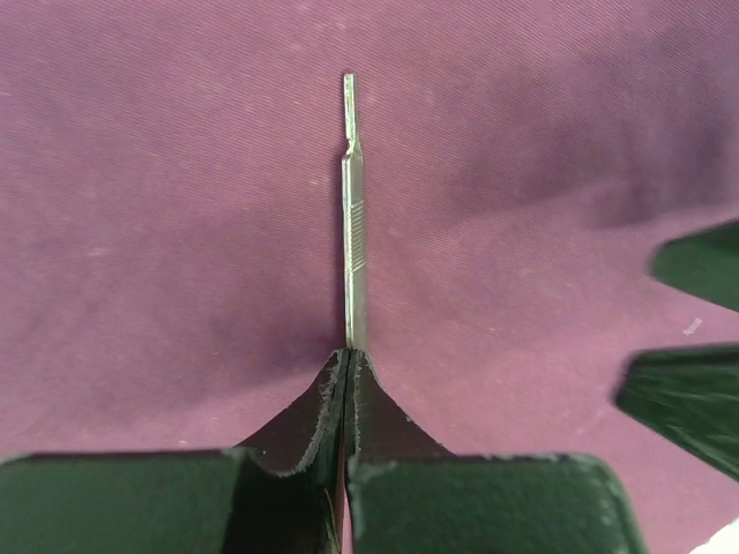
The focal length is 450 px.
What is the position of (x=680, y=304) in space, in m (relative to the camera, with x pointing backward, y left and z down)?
(-0.189, -0.129, 0.010)

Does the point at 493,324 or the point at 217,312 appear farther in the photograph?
the point at 493,324

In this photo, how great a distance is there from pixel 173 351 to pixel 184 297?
0.019 m

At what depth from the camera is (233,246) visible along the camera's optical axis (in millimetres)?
128

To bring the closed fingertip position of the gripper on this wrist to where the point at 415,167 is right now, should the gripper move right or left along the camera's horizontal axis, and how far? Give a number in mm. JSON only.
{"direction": "right", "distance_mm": 19}

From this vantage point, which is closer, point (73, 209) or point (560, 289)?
point (73, 209)

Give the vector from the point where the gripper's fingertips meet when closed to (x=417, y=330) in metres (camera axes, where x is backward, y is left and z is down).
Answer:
(-0.010, -0.022, -0.007)

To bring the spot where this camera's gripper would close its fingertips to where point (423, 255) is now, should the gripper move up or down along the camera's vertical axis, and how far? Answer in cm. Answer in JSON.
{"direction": "up", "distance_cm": 3.2}

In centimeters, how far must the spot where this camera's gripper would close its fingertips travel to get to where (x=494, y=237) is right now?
6.1

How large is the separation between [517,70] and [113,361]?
0.477 feet

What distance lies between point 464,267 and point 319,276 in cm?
4.9

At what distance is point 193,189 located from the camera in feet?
0.388

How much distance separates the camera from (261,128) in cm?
11.6

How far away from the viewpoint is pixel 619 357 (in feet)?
0.633

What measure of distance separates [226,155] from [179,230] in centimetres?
2.4

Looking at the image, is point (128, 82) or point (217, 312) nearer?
point (128, 82)

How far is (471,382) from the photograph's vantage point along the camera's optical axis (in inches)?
6.92

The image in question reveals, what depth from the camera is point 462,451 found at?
192 millimetres

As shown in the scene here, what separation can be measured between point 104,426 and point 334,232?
0.314 feet

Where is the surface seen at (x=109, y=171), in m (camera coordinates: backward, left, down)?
(-0.111, 0.067, -0.027)

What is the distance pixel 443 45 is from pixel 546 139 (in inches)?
1.75

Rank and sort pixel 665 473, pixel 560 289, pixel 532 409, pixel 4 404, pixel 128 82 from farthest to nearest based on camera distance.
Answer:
1. pixel 665 473
2. pixel 532 409
3. pixel 560 289
4. pixel 4 404
5. pixel 128 82

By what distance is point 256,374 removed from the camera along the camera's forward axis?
0.148 meters

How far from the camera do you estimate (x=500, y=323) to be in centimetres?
16.7

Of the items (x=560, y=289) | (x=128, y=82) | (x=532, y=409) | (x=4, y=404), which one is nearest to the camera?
(x=128, y=82)

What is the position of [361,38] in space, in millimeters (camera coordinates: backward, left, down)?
(-113, 4, -61)

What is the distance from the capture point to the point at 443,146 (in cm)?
13.1
